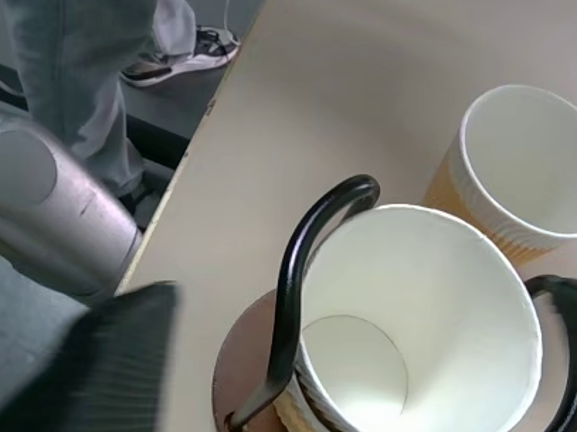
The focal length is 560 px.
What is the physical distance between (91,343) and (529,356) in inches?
5.34

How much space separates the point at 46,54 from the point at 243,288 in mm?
713

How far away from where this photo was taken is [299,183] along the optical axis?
11.19 inches

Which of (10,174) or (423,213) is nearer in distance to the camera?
(423,213)

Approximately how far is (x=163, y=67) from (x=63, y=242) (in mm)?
932

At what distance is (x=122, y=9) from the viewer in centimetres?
81.5

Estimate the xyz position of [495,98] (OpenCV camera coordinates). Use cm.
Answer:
(8.7, -4.9, 23.4)

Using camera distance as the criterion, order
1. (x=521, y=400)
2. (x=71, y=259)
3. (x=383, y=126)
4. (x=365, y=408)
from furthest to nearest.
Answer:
(x=71, y=259), (x=383, y=126), (x=365, y=408), (x=521, y=400)

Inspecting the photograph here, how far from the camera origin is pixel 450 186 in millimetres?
234

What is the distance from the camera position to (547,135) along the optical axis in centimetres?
24.4

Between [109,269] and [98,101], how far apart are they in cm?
53.1

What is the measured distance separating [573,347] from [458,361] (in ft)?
0.370

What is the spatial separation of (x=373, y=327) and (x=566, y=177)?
0.350ft

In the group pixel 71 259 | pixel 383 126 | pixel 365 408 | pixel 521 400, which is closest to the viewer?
pixel 521 400

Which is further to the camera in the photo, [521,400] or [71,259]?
[71,259]

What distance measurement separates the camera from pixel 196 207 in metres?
0.269

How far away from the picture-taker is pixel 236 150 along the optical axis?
28.7cm

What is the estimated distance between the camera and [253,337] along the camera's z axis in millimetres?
245

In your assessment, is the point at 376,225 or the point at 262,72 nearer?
the point at 376,225

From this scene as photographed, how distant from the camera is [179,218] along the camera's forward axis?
0.868ft

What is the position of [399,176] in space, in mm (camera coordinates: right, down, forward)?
(58, -21, 291)

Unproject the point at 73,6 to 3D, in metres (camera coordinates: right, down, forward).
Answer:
(-0.290, -0.283, 0.771)

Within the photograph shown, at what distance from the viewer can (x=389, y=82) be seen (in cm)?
31.8
